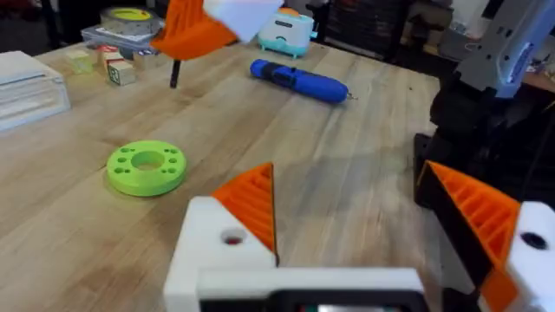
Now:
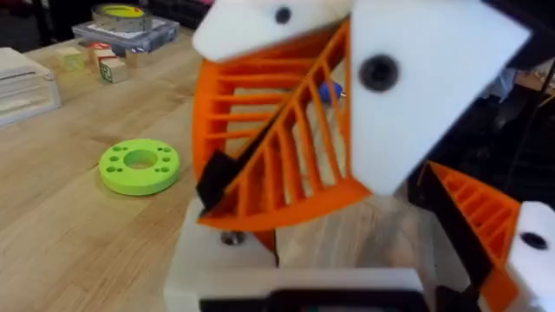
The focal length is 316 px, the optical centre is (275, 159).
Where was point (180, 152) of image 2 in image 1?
[187, 154]
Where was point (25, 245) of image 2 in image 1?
[35, 245]
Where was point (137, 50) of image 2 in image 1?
[144, 53]
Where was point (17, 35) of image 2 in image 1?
[28, 38]
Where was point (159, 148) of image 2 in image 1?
[165, 149]
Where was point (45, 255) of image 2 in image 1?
[55, 254]
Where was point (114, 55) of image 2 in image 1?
[121, 58]
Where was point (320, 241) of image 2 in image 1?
[326, 242]
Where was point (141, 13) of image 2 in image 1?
[148, 16]
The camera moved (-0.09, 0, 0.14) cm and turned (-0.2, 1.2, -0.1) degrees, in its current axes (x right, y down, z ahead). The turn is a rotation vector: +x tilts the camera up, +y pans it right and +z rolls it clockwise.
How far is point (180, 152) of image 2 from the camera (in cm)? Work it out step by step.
Match in image 1: (187, 154)
Lens distortion: small
With the camera's turn undone = (187, 154) rotated by (0.2, -1.2, 0.1) degrees = (180, 153)
Disparity in y = 153 - 152 = 1 px, too small to triangulate
Depth ≈ 42.9 cm
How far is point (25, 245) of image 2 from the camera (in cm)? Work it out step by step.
Match in image 1: (35, 245)
Lens distortion: small
With the camera's turn undone = (35, 245) rotated by (0.2, -1.2, 0.1) degrees = (24, 245)
Disparity in x = 24 - 25 = -1 px, too small to triangulate
Depth ≈ 28.6 cm
